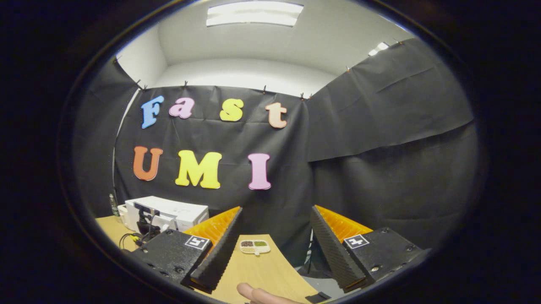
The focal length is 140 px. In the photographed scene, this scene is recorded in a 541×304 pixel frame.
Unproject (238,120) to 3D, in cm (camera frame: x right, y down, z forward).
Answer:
(-27.3, -31.2, 102.0)

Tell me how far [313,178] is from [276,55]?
1.772 metres

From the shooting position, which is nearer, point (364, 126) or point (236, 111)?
point (364, 126)

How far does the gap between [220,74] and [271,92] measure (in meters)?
0.596

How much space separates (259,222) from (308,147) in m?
0.774

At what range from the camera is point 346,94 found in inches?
28.80

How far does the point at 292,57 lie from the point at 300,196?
1911mm

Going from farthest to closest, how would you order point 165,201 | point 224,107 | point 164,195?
point 224,107
point 164,195
point 165,201

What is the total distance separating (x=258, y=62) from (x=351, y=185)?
5.704 feet

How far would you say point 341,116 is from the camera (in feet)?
2.570

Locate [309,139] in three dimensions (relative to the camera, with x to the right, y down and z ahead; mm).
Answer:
(309, -149, 1089)

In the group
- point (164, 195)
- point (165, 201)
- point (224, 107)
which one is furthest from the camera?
point (224, 107)

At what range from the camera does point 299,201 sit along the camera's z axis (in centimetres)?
94.9

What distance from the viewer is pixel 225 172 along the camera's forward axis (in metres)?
0.912

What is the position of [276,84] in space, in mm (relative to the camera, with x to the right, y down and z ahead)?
(41, -842, 1235)

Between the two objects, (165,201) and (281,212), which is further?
(281,212)

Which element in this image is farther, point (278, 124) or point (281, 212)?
point (278, 124)

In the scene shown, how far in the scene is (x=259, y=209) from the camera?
0.910 m

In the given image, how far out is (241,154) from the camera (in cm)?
97.3

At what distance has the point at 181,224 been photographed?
39.8 centimetres

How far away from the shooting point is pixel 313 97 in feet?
3.569

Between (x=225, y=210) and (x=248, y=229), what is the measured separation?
241mm

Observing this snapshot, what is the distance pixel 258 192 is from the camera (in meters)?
0.932
